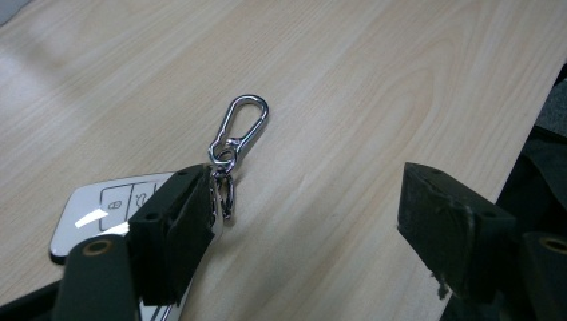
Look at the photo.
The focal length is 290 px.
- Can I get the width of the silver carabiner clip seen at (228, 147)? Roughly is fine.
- Approx. 2 cm
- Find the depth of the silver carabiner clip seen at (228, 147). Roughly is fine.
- Approx. 15 cm
